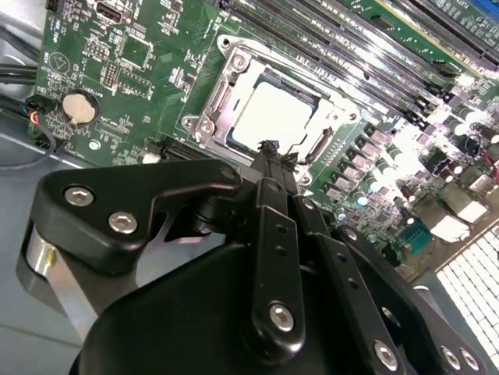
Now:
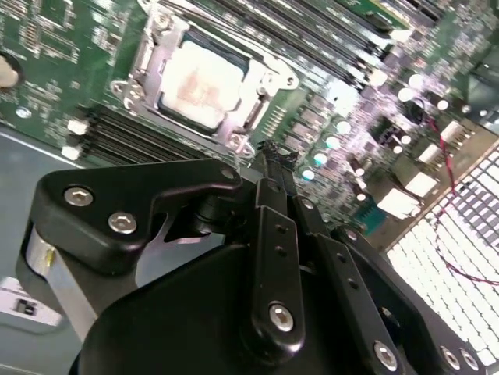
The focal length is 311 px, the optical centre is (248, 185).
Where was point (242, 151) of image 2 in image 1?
[301, 179]
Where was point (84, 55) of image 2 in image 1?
[159, 93]
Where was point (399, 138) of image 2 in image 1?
[451, 168]
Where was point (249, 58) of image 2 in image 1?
[319, 97]
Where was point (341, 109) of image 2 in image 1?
[398, 142]
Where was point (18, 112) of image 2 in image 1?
[90, 144]
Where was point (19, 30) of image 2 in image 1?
[100, 71]
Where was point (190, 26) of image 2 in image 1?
[266, 68]
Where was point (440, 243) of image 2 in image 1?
[494, 267]
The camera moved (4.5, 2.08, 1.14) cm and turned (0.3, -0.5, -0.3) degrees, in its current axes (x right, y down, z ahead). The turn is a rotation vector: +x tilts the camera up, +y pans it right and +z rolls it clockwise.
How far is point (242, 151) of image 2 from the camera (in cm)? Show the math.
Match in image 1: (301, 179)
Lens distortion: small
With the camera's turn undone = (301, 179) rotated by (-0.3, 0.5, 0.3) degrees = (304, 181)
Shift in x = 304 − 242 = 62 px
Pixels from centre = 304 − 248 = 56 px
Depth = (focal length × move right − pixels from centre × move ahead) ÷ shift = (311 × 4.5 − 56 × 1.14) ÷ 62 = (1399.5 − 63.84) ÷ 62 = 1335.66 ÷ 62 = 21.5 cm
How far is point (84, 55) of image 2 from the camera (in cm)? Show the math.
Match in image 1: (159, 93)
Lens distortion: small
With the camera's turn undone = (159, 93) rotated by (-0.3, 0.5, 0.3) degrees = (163, 95)
Shift in x = 163 − 84 = 79 px
Pixels from centre = 163 − 248 = -85 px
Depth = (focal length × move right − pixels from centre × move ahead) ÷ shift = (311 × 4.5 − (-85) × 1.14) ÷ 79 = (1399.5 − (-96.9)) ÷ 79 = 1496.4 ÷ 79 = 18.9 cm
